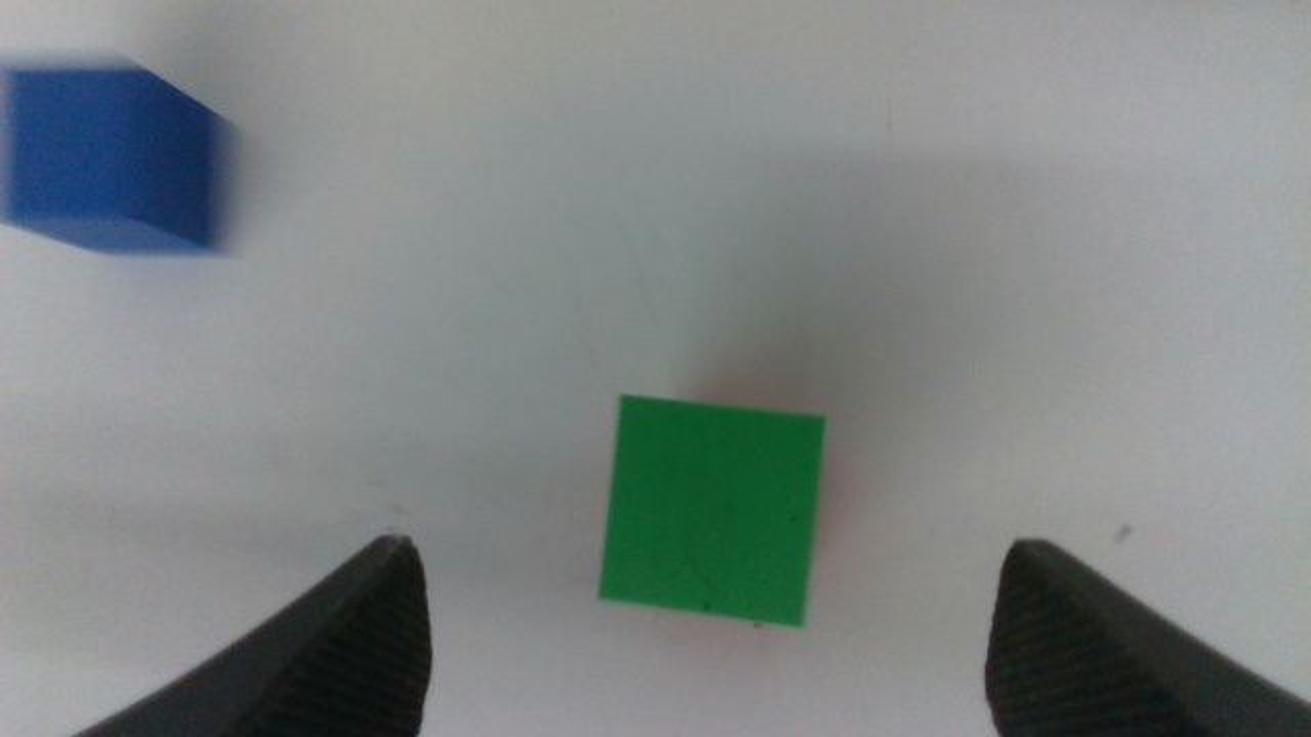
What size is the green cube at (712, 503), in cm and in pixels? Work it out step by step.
Actual span ≈ 4.9 cm
Edges: (701, 611), (724, 405)
Span in the image = √((724 − 701)² + (611 − 405)²) = 207 px
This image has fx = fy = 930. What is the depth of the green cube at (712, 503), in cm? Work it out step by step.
Depth = focal length × actual span / span in the image = 930 × 4.9 / 207 = 22.0 cm
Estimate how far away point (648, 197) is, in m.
0.332
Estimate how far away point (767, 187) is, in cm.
32.7
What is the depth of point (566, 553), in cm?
32.5
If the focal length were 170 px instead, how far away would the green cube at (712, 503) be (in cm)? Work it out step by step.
Depth = focal length × actual span / span in the image = 170 × 4.9 / 207 = 4.0 cm
